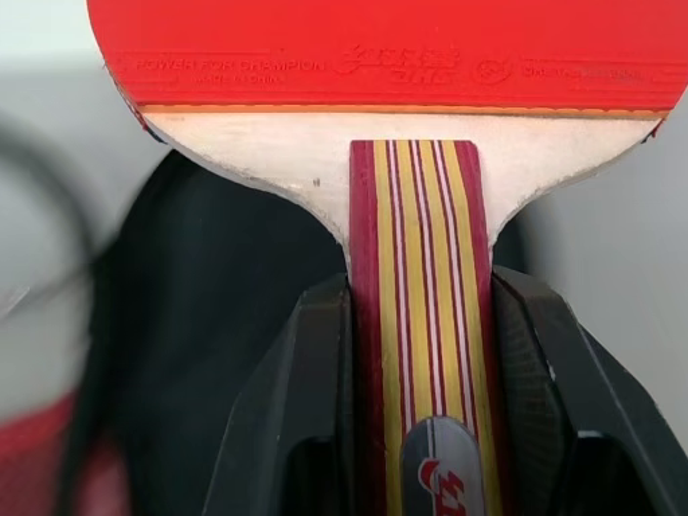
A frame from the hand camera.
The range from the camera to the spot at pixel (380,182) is 10 cm.
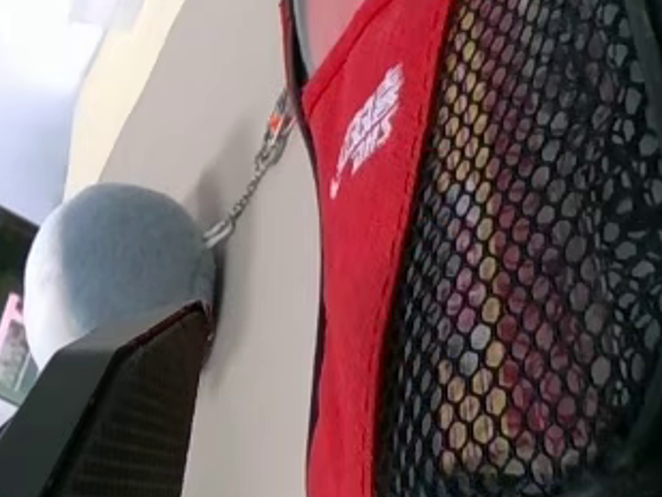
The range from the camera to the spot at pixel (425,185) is 15 cm.
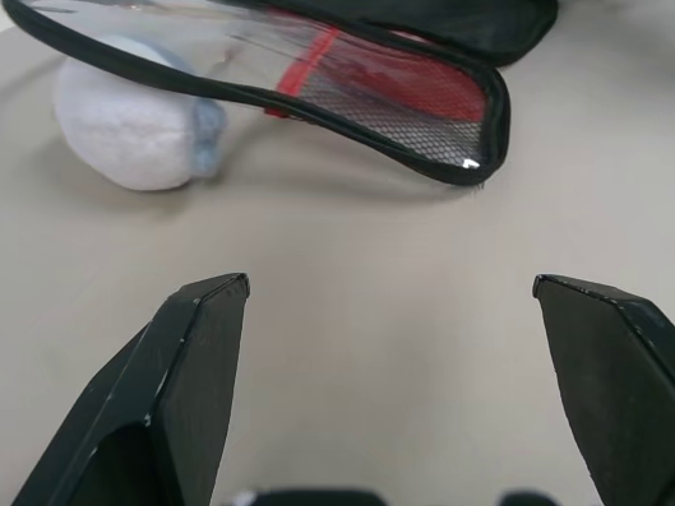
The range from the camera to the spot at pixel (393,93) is 26 cm.
